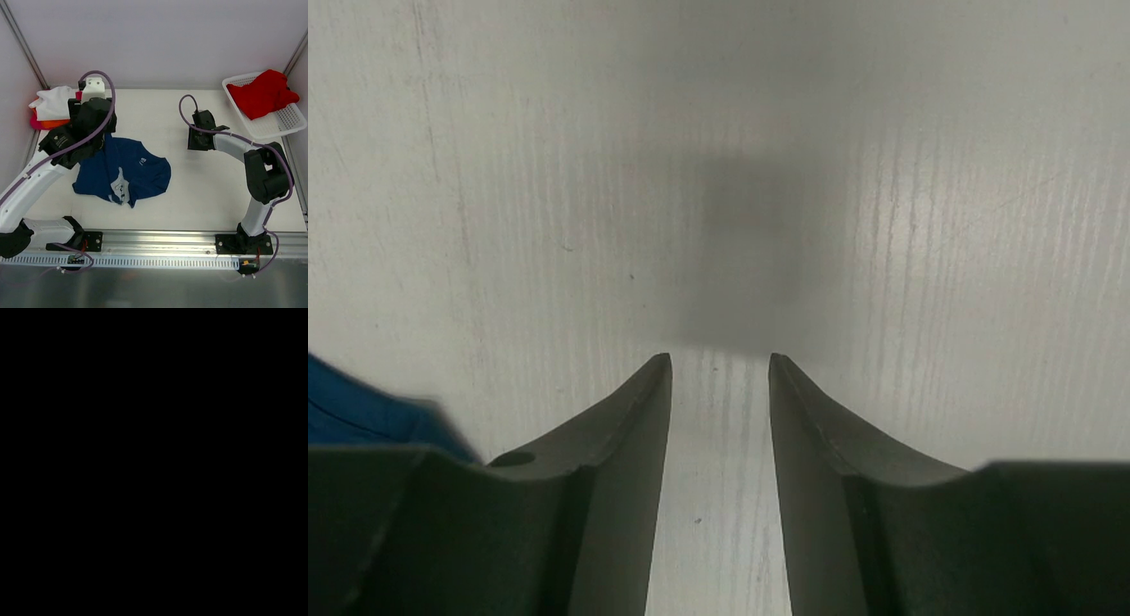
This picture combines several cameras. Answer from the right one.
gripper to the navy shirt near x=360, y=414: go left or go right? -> Left.
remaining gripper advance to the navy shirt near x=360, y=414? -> 0.7 in.
